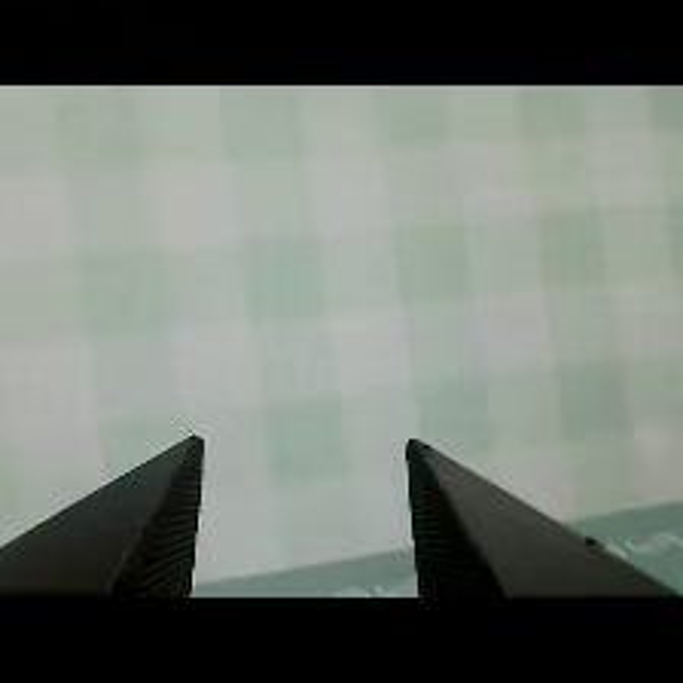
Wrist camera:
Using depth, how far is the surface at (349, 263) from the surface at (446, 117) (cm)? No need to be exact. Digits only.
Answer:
9
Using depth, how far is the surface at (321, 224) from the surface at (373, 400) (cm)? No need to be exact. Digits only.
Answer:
9
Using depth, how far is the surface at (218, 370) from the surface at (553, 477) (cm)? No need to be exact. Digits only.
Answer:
18
